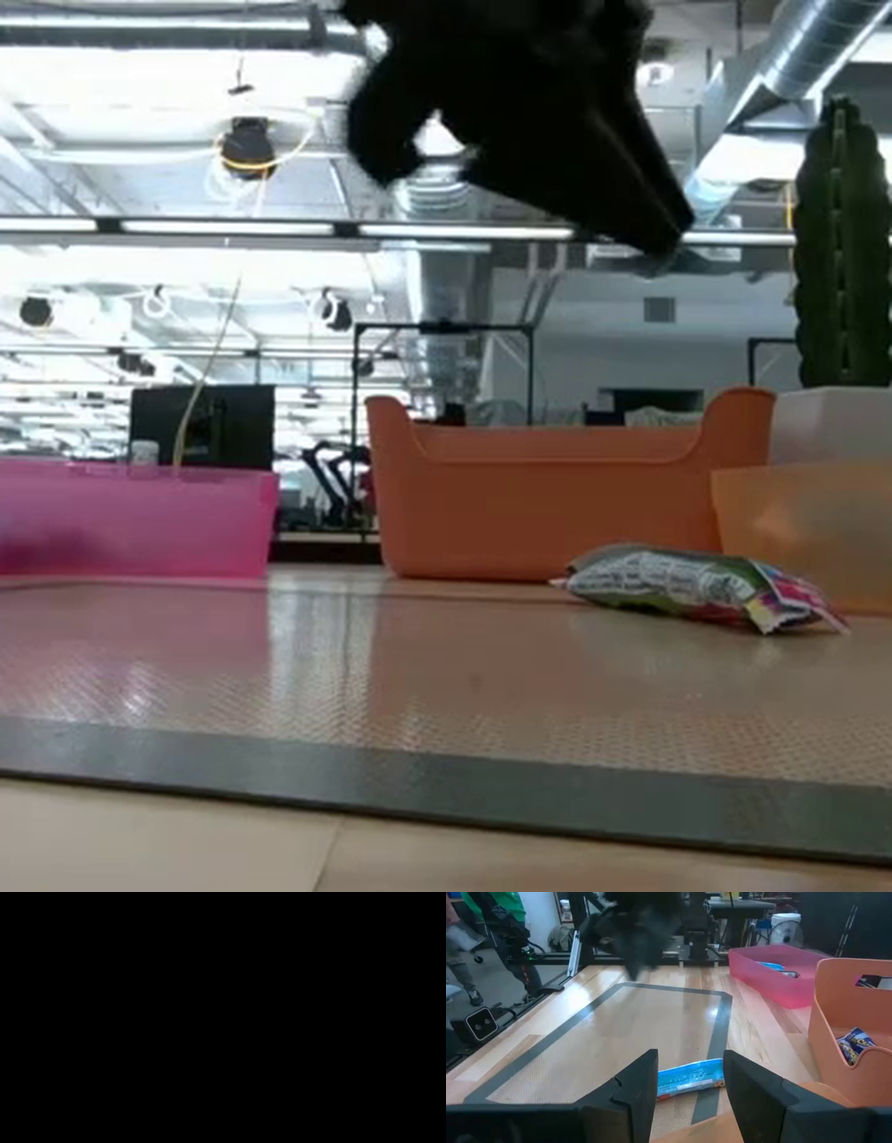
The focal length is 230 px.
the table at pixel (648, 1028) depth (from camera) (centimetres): 40.9
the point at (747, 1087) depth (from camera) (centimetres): 7.8
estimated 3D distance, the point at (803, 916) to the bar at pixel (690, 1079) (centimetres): 454.7
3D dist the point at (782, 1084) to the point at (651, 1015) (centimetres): 39.0
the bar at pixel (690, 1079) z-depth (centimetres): 27.2
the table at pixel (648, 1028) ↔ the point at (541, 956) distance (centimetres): 62.5
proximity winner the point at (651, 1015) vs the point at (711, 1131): point at (711, 1131)
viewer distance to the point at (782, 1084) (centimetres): 6.9
